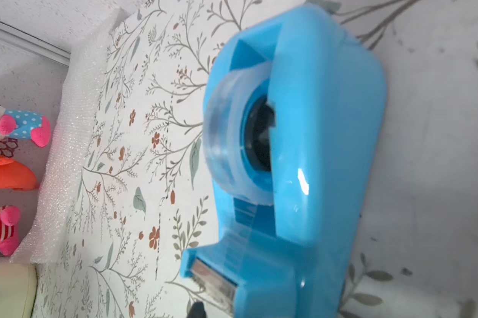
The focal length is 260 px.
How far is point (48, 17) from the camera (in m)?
0.519
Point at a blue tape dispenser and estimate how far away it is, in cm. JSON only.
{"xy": [297, 90], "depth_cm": 7.0}
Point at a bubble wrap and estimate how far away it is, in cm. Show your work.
Location: (66, 163)
Endpoints: (33, 262), (104, 21)
Size in the image = sqrt((104 - 33)^2 + (262 - 21)^2) = 251 px
True size ≈ 44.8 cm
Depth = focal length * true size / size in the image = 260 * 44.8 / 251 = 46.4 cm
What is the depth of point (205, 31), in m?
0.198
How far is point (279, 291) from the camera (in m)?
0.079
